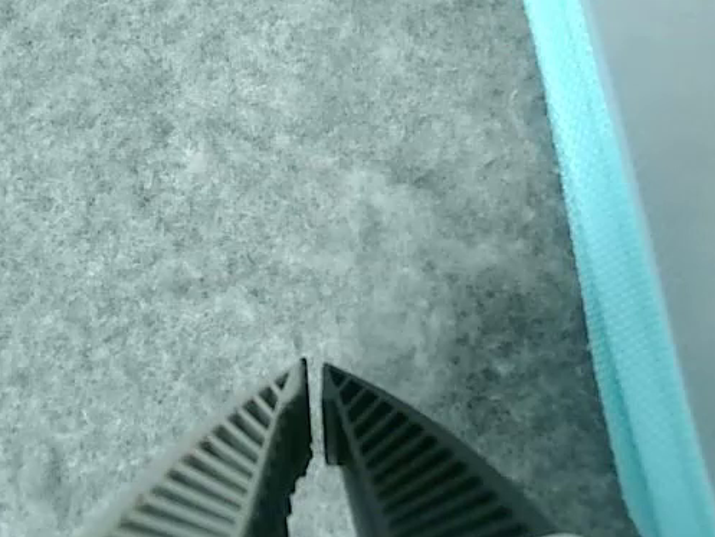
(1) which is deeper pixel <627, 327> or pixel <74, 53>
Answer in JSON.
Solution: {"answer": "pixel <74, 53>"}
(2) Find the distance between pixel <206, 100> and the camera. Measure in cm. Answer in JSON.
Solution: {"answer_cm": 16.6}
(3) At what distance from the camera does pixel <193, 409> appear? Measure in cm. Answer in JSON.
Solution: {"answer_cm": 15.4}
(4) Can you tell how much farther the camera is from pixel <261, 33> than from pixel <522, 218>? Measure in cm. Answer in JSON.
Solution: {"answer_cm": 2.5}
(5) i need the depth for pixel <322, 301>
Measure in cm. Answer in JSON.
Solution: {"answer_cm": 14.9}
